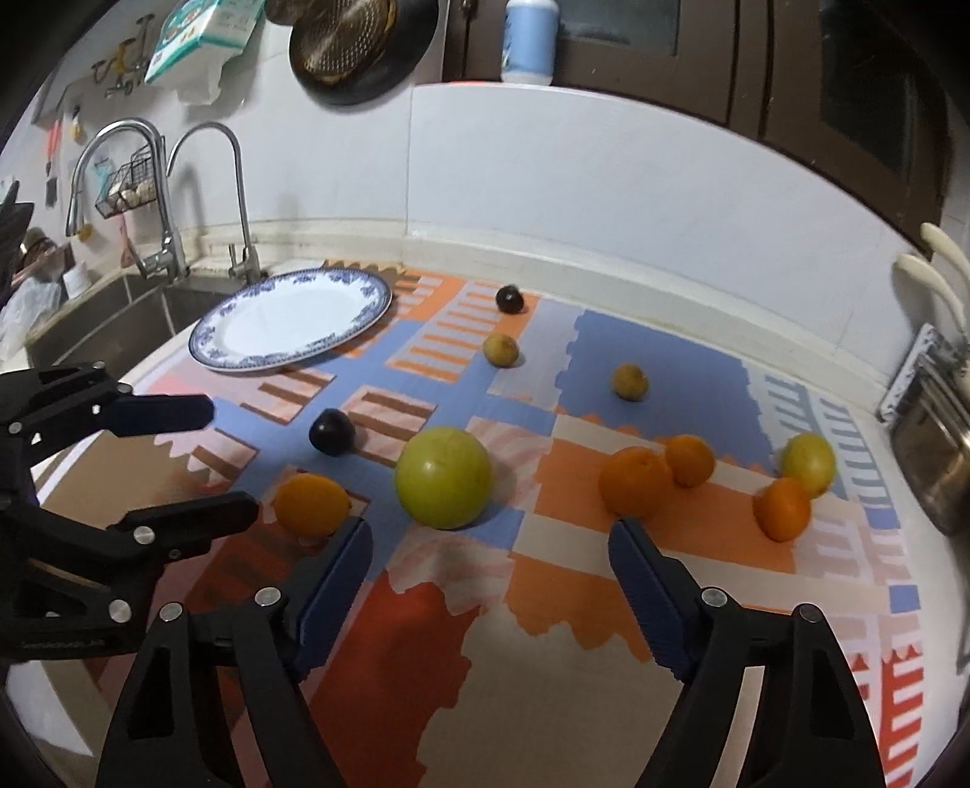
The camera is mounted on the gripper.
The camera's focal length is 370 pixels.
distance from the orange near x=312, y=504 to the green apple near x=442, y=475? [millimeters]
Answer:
63
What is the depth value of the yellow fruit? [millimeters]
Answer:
188
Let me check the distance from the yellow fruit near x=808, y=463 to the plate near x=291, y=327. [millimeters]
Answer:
445
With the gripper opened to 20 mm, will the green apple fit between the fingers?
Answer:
No
